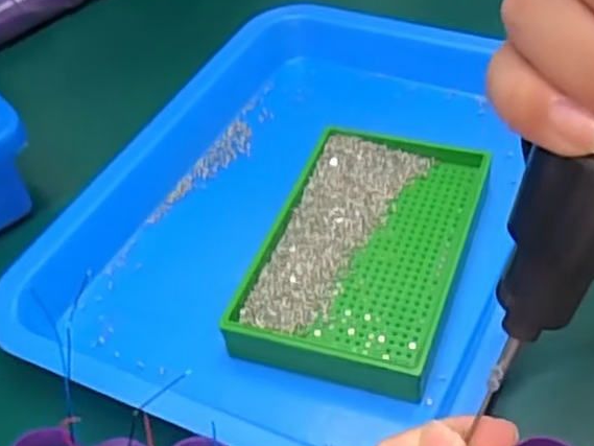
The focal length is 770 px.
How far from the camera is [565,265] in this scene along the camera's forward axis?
0.182m

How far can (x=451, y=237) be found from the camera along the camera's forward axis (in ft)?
1.183

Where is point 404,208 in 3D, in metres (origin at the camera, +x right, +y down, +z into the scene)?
(0.054, -0.007, 0.377)

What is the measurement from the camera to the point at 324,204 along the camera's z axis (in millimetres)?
382

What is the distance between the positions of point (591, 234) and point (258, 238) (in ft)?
0.804

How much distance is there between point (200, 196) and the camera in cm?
42.4

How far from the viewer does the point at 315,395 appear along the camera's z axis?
1.102ft

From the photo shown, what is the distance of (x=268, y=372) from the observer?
0.341 metres

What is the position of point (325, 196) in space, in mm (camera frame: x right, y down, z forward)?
(15, -13, 385)

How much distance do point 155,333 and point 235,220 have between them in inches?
3.20

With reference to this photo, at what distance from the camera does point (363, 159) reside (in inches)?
15.75

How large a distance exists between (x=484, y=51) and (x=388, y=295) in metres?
0.180

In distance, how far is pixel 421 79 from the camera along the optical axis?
1.544 ft

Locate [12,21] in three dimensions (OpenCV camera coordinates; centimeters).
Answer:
(-19.1, -13.6, 55.0)

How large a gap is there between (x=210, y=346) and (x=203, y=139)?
0.475 feet

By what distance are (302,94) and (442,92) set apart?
85 millimetres

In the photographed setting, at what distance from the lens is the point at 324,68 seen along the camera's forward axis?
49.4 cm

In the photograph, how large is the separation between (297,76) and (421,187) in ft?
0.460
